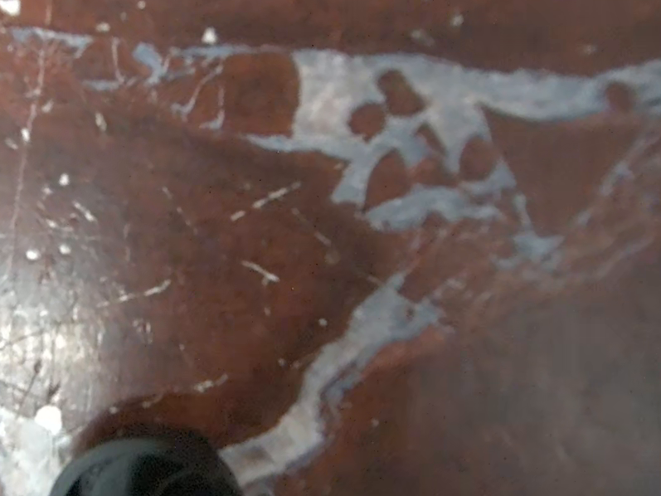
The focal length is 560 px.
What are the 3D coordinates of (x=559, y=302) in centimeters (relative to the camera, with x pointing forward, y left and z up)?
(9.7, -3.0, -0.7)

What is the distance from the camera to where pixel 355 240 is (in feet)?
0.296

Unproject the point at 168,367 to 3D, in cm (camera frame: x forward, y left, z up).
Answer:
(9.2, 2.7, -1.9)

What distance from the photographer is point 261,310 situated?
0.091 meters

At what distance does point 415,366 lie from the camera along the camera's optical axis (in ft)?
0.319

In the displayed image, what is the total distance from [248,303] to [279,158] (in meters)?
0.022

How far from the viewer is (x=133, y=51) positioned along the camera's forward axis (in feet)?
0.253

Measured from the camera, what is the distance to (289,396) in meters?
0.096

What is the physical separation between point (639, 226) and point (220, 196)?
57 millimetres

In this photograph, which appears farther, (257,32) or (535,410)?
(535,410)

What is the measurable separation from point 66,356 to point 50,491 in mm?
26

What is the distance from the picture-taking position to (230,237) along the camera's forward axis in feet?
0.286

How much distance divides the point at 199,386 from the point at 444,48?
0.060 meters

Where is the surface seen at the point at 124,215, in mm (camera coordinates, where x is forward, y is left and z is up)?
(84, 32, 5)

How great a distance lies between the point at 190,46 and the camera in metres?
0.078

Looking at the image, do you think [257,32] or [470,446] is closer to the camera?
[257,32]

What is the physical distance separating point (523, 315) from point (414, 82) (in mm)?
36

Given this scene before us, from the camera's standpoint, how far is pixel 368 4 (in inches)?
3.19

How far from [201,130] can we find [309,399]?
4.4 centimetres

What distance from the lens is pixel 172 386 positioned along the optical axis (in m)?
0.093
